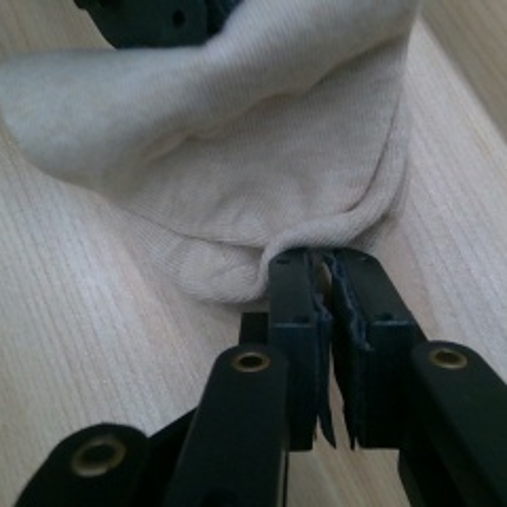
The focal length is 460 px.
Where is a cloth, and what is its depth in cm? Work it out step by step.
Position in the image: (282, 110)
Edge pixels: (205, 45), (264, 287)
Span in the image = sqrt((264 - 205)^2 + (287 - 45)^2) = 249 px
Actual span: about 4.7 cm
Depth = focal length * actual span / span in the image = 460 * 4.7 / 249 = 8.7 cm
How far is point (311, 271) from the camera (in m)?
0.09
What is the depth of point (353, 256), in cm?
8.8
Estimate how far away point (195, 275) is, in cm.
9.9
